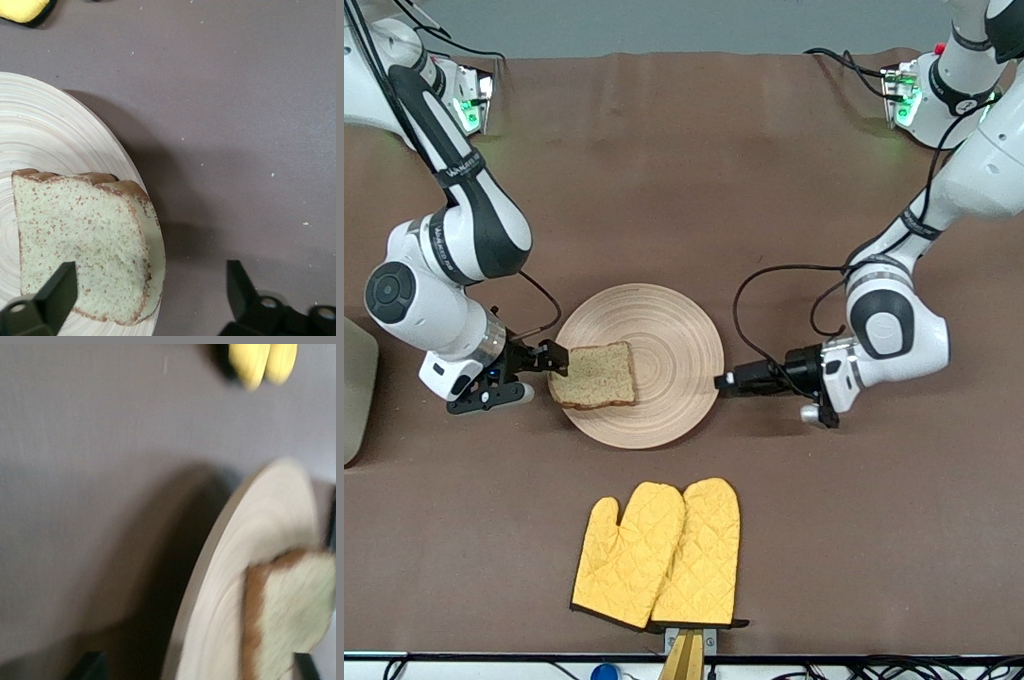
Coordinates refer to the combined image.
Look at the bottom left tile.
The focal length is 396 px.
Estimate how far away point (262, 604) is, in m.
0.302
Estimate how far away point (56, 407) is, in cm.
14.7
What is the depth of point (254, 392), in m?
0.325
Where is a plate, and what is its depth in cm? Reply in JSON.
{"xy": [240, 550], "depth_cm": 27.0}
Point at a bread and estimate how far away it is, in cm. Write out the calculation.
Location: (291, 611)
Opposite edges: (280, 678), (294, 548)
Size in the image = √((294 − 280)² + (678 − 548)²) = 131 px
True size ≈ 11.9 cm
Distance from the camera = focal length × true size ÷ size in the image = 396 × 11.9 ÷ 131 = 36.0 cm
